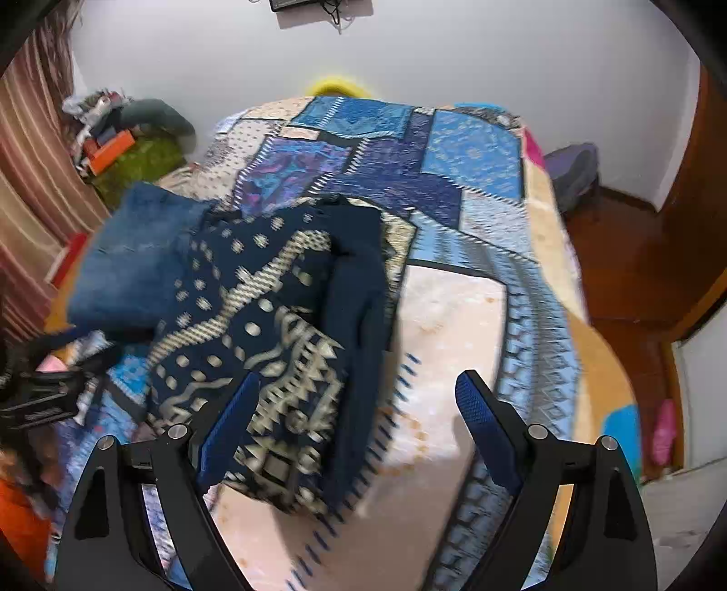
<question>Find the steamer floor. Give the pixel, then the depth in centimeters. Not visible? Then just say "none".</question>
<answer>none</answer>
<question>How far off is the surface at [349, 129] from whoever took this picture? No need to be exact.</question>
<answer>51 cm</answer>
<question>What's the as-the-crow-flies distance from the surface at [411, 307] to the bedspread @ [455, 318]? No need to be exact. Not visible? Then just say "none".</question>
<answer>4 cm</answer>
